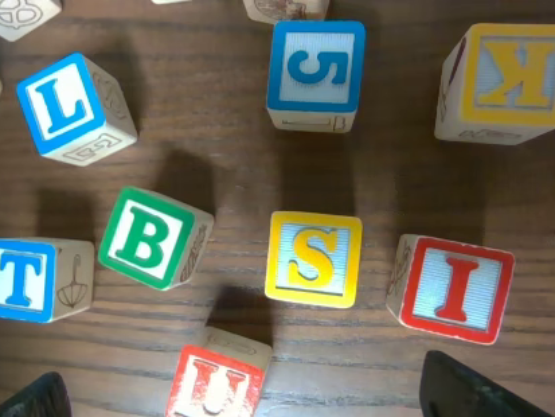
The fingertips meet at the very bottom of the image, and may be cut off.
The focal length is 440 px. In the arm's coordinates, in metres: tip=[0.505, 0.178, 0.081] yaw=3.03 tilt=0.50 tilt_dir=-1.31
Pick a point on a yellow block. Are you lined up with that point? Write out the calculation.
Yellow block: pixel (313, 248)
Where the gripper would land: (272, 332)
Gap right in the picture ≈ 0.016 m
Gap up in the picture ≈ 0.034 m
Picture right, in the arm's axes = (cos(yaw), sin(yaw)) = (cos(3.03), sin(3.03)) = (-0.994, 0.111)
Picture up, in the arm's axes = (-sin(yaw), cos(yaw)) = (-0.111, -0.994)
Move = gap right × picture right + gap up × picture up = 0.016 × (-0.994, 0.111) + 0.034 × (-0.111, -0.994) = (-0.020, -0.032) m
Goal = tip + move = (0.505, 0.178) + (-0.020, -0.032) = (0.485, 0.146) m
Length of the move = √((-0.020)² + (-0.032)²) = 0.038 m
Lined up (within 0.02 m)? 0.038 ≥ 0.02, so no
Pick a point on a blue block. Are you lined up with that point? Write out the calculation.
Blue block: pixel (18, 291)
Where the gripper would land: (272, 332)
Gap right in the picture ≈ -0.095 m
Gap up in the picture ≈ 0.018 m
Picture right, in the arm's axes = (cos(yaw), sin(yaw)) = (cos(3.03), sin(3.03)) = (-0.994, 0.111)
Picture up, in the arm's axes = (-sin(yaw), cos(yaw)) = (-0.111, -0.994)
Move = gap right × picture right + gap up × picture up = -0.095 × (-0.994, 0.111) + 0.018 × (-0.111, -0.994) = (0.092, -0.028) m
Goal = tip + move = (0.505, 0.178) + (0.092, -0.028) = (0.597, 0.150) m
Length of the move = √(0.092² + (-0.028)²) = 0.096 m
Lined up (within 0.02 m)? 0.096 ≥ 0.02, so no
